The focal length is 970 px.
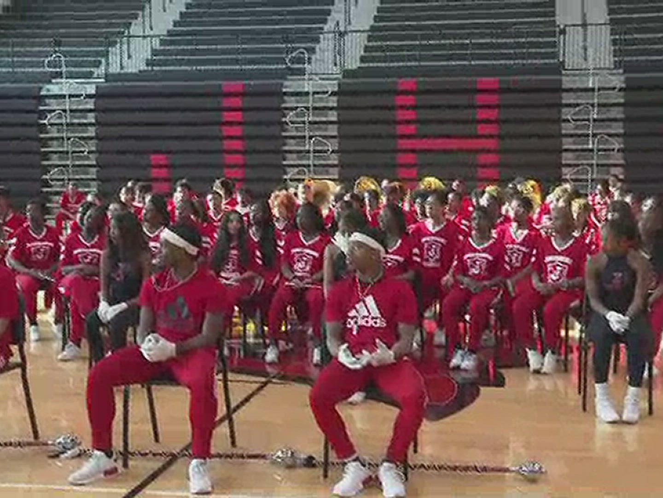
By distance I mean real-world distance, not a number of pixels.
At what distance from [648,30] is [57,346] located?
11328 millimetres

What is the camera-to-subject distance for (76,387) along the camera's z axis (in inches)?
263

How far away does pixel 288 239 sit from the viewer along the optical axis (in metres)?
7.34

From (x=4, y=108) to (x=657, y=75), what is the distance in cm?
1070

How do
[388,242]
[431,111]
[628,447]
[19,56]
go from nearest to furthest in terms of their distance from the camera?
[628,447]
[388,242]
[431,111]
[19,56]

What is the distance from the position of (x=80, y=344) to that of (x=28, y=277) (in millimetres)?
678

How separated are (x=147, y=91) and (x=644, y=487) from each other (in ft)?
42.7

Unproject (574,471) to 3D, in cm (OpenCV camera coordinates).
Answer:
(120, 110, 483)

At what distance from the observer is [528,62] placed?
15291 millimetres

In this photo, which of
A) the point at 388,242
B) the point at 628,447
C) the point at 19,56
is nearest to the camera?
the point at 628,447

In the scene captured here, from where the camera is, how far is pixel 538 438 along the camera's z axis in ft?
17.8

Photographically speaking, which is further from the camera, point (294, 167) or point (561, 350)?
point (294, 167)

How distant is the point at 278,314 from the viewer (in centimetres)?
737

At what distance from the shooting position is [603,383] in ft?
19.0

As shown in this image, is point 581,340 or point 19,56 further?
point 19,56

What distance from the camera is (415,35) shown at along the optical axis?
1673 cm

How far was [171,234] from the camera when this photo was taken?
4700mm

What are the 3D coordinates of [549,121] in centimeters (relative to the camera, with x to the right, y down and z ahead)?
(331, -192, 1478)

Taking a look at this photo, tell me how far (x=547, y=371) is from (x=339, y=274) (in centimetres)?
173

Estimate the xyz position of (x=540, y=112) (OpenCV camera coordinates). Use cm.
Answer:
(316, -206, 1479)

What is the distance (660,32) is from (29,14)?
12170 mm

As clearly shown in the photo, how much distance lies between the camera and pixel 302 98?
51.6 feet
